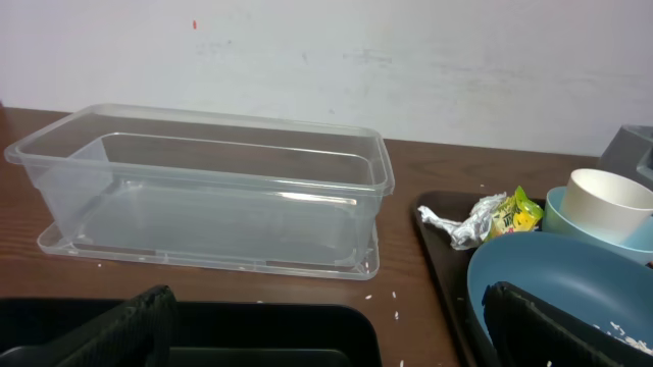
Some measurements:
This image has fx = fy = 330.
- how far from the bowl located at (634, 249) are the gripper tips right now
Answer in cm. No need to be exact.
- roughly 37cm
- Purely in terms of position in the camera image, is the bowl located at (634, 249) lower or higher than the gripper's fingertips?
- higher
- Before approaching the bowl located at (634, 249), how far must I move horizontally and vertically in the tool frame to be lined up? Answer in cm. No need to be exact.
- right by 29cm, down by 12cm
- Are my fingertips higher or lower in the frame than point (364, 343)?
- higher
